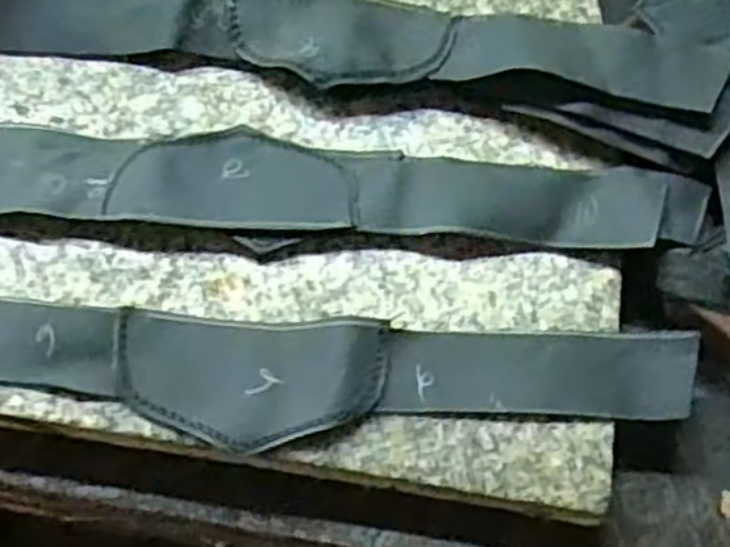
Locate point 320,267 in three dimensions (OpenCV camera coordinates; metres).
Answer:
(-0.016, -0.002, 0.316)

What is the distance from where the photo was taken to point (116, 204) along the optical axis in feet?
1.05

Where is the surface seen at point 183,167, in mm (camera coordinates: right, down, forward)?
(-67, -39, 328)

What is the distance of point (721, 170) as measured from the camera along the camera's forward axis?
320mm

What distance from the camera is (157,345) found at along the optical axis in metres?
0.30

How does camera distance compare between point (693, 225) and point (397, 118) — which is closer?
point (693, 225)

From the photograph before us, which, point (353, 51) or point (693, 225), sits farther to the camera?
point (353, 51)

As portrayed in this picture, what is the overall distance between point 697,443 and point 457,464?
0.286 feet

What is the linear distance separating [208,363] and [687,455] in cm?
16.6

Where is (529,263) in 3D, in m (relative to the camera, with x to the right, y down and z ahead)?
(0.059, -0.004, 0.316)

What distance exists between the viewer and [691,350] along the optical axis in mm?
293

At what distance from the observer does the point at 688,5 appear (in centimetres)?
36.8

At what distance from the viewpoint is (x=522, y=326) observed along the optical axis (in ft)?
1.00

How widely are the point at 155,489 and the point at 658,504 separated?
16.9 centimetres

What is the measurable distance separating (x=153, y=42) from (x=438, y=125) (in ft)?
0.39

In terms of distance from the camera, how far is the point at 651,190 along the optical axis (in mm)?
317

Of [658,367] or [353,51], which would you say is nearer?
[658,367]

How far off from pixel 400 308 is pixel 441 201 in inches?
1.67

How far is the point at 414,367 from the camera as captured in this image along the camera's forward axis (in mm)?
295

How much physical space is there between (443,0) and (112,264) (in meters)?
0.17

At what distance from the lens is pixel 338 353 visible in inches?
11.60
